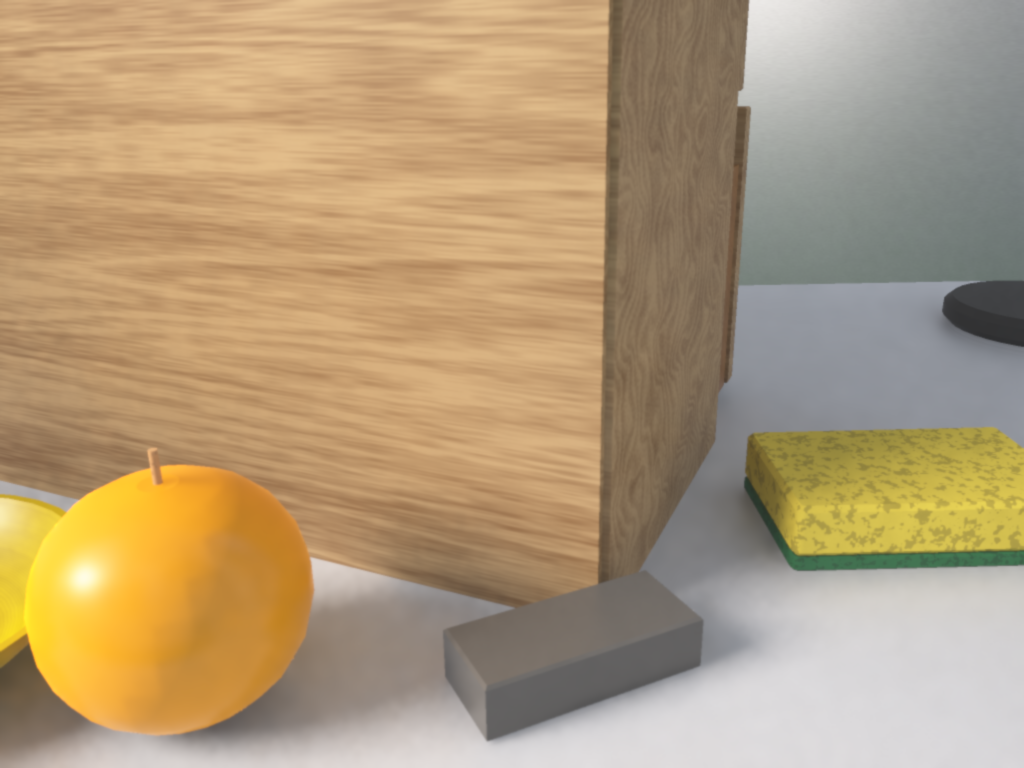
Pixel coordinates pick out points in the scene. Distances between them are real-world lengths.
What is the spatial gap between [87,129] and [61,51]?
2.7 cm

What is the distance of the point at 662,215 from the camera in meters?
0.301

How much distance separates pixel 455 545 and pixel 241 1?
0.191m

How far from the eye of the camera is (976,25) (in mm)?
2735

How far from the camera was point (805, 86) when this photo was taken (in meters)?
2.973

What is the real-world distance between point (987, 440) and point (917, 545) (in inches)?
3.05

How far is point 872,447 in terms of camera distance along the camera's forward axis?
0.372m

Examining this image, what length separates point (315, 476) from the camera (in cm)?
33.4

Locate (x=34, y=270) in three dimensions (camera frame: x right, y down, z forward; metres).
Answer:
(-0.192, -0.046, 0.362)

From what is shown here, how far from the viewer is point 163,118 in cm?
31.0

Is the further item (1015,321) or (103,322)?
(1015,321)

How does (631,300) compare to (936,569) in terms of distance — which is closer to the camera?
(631,300)

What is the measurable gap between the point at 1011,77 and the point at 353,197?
3.044 meters

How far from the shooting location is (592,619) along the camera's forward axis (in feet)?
0.904

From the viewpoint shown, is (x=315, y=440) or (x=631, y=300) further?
(x=315, y=440)

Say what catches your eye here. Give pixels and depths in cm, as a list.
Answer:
- block (569,652): 26.1 cm

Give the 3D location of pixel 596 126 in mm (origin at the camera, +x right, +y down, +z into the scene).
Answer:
(23, -71, 248)

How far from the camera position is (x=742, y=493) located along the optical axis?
39.3 centimetres
